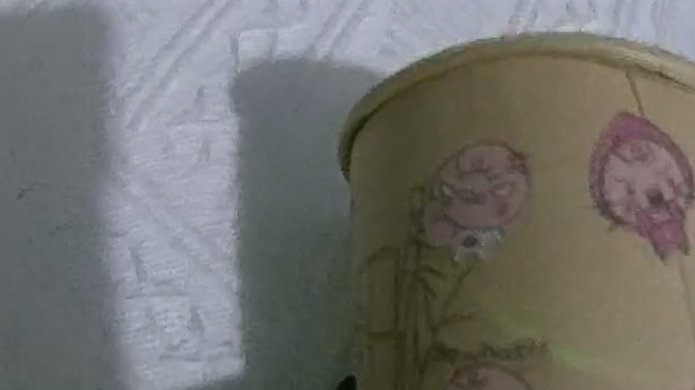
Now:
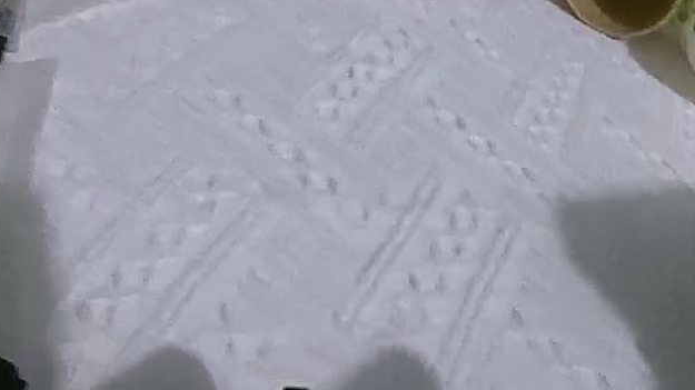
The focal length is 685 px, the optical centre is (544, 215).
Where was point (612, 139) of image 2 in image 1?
out of view
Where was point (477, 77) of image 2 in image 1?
out of view
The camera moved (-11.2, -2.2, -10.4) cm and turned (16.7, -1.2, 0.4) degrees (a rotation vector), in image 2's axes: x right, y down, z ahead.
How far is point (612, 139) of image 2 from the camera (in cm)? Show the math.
In image 1: out of view, so can't triangulate
Depth by eye ~ 32.4 cm
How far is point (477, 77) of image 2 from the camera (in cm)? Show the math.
In image 1: out of view, so can't triangulate
Depth by eye ~ 31.5 cm
